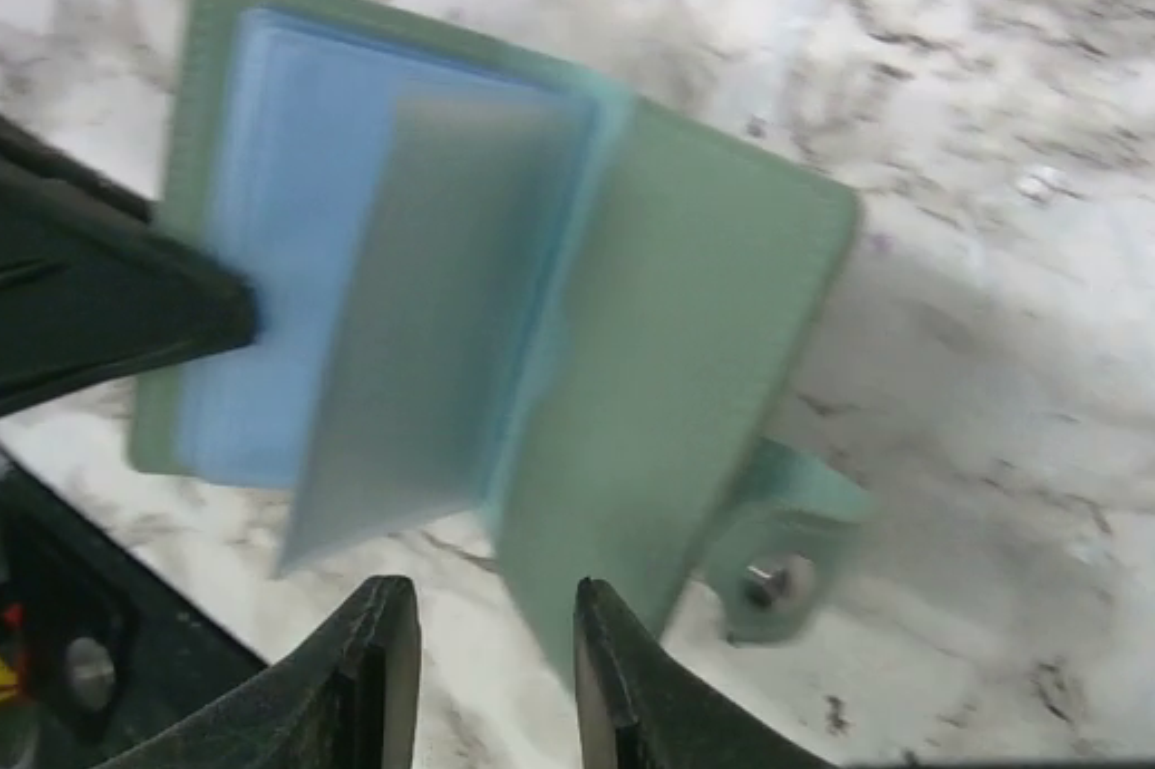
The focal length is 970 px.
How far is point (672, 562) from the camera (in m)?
0.16
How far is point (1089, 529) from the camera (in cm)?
19.0
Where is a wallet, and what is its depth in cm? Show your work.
Location: (538, 264)
Edge pixels: (443, 512), (587, 69)
Size in the image = √((587 − 443)² + (512 − 69)²) = 466 px
Real size ≈ 9.3 cm
Distance from the camera = focal length × real size / size in the image = 970 × 9.3 / 466 = 19.4 cm
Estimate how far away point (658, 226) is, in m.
0.16
